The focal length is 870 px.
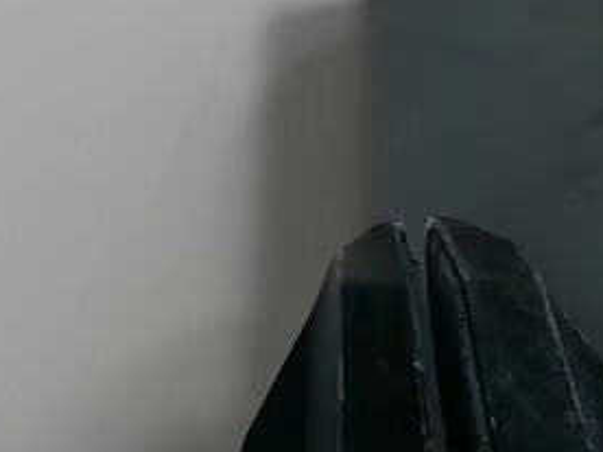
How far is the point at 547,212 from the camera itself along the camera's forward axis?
0.347 feet

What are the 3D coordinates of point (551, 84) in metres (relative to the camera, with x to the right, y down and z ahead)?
(0.034, -0.019, 0.115)

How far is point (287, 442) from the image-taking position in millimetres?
65

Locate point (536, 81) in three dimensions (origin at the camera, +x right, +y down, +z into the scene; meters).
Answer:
(0.032, -0.020, 0.116)

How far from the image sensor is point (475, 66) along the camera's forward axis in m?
0.123

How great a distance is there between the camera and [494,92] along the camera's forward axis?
0.119 metres

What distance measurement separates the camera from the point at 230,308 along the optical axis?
0.148 m

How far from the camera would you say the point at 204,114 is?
0.168 meters

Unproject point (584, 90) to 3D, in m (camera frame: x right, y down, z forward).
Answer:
(0.038, -0.018, 0.112)

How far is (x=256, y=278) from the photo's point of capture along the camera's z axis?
150mm

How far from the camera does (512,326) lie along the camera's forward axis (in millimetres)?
71

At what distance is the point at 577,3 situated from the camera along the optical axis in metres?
0.119
